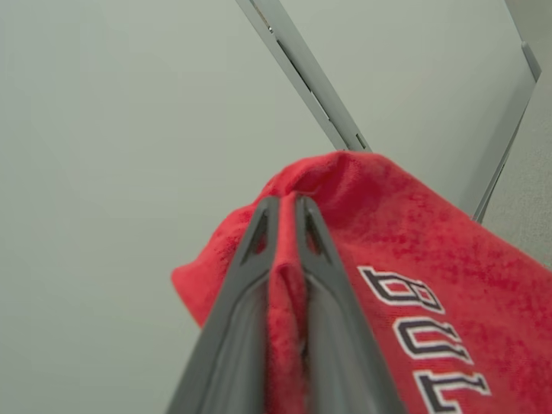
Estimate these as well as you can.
### Tell me how far into the scene the spot at pixel (280, 139) sits, measured from the camera. (in centimeters)
Maybe 64.6 cm.

### please estimate depth for the spot at pixel (414, 242)
(in centimeters)
13.3 cm or so.

### Determine whether the spot at pixel (44, 137) is positioned at a distance of less than 20 cm from the camera.
No.

### farther from camera: the spot at pixel (462, 85) than the spot at pixel (330, 31)?
Yes.

### What's the distance to the spot at pixel (439, 57) from the camera position? (in centimeters)
Somewhere near 93.3 cm.

